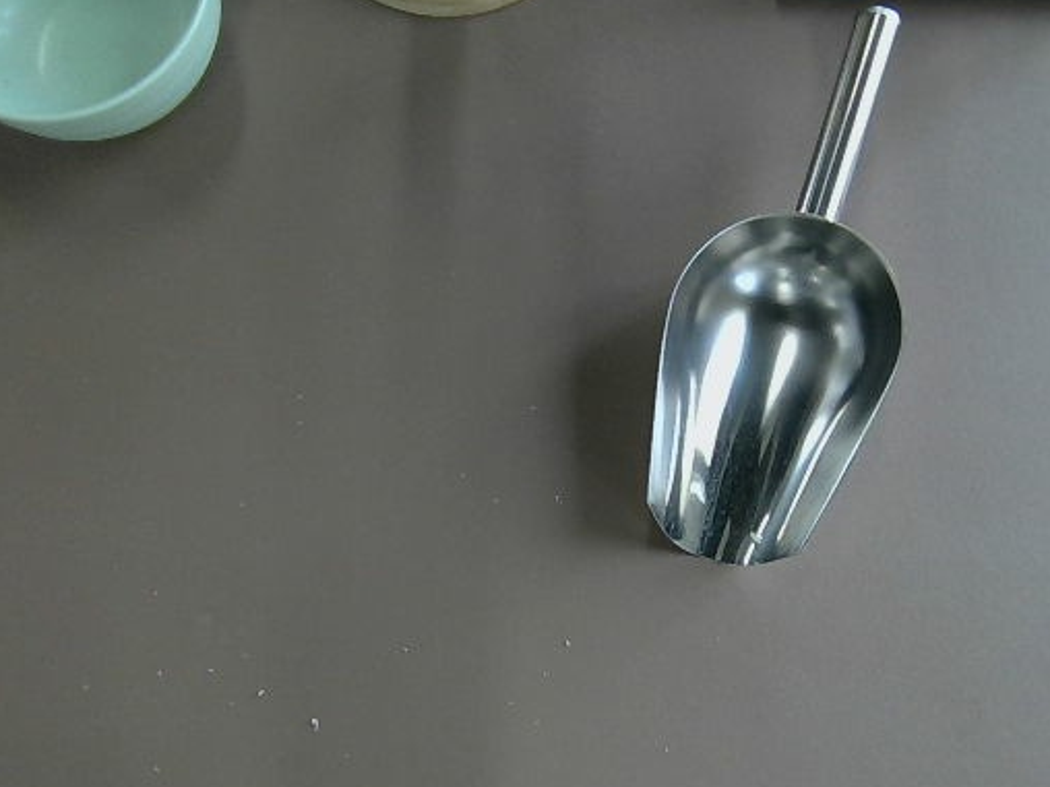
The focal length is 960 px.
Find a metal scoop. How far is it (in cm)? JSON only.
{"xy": [782, 325], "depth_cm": 41.2}
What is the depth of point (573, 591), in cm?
41.7
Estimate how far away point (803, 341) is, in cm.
41.0
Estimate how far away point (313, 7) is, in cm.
46.5
